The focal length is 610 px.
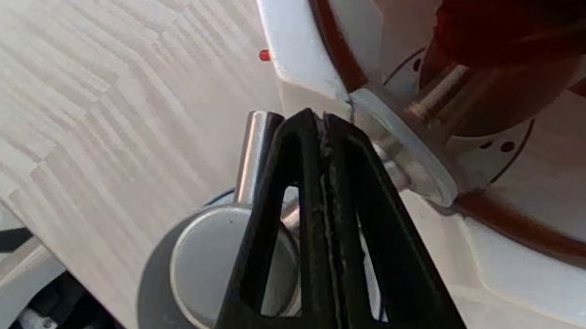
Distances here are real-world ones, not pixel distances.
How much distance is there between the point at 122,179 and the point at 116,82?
0.07 metres

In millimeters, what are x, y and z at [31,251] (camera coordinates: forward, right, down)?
(945, -421, 140)

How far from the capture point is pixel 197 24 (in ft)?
1.31

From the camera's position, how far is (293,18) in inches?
5.48

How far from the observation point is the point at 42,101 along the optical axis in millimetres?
403

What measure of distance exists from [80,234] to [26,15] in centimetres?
16.1

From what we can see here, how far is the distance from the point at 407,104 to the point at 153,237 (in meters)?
0.28

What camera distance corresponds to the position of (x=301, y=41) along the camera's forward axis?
13.7 cm

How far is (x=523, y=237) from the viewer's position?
0.14m

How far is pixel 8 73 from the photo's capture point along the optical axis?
408 mm

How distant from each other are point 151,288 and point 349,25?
0.13 meters

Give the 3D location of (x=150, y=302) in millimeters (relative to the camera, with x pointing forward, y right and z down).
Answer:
(220, -53, 51)

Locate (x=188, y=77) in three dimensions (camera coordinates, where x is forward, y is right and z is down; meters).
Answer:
(0.394, -0.069, -0.058)

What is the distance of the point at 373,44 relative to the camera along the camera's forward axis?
134 millimetres

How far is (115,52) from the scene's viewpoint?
402mm

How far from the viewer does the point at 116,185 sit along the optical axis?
0.39 metres

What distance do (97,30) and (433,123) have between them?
1.086ft

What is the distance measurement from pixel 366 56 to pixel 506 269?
0.06 meters
